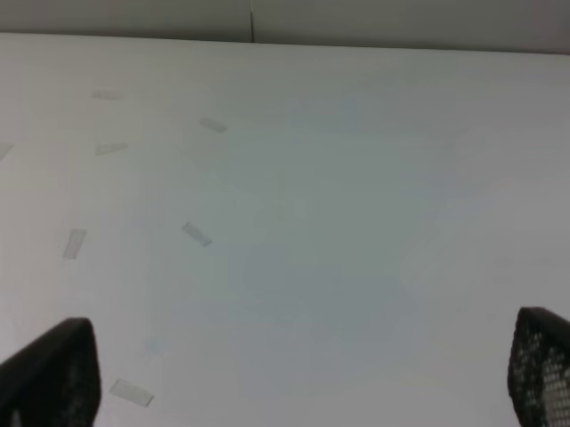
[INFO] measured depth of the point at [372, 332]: 40.3 centimetres
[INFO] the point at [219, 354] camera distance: 38.9 centimetres
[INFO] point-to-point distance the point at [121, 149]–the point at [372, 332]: 30.2 centimetres
